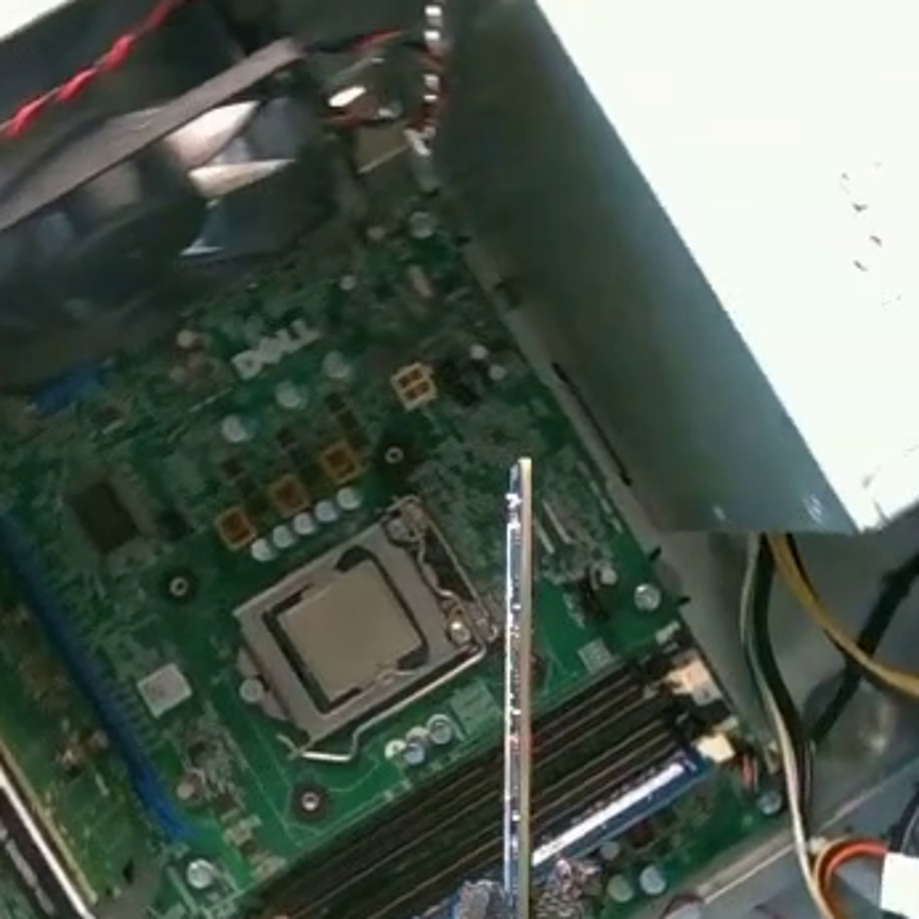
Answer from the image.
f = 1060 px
**Question:** What's the minimum gripper opening that fits around the processor socket?
**Answer:** 2.6 in

**Question:** Between the processor socket at (378, 620) and the green motherboard at (200, 575), how far is it?
**Answer:** 2.2 in

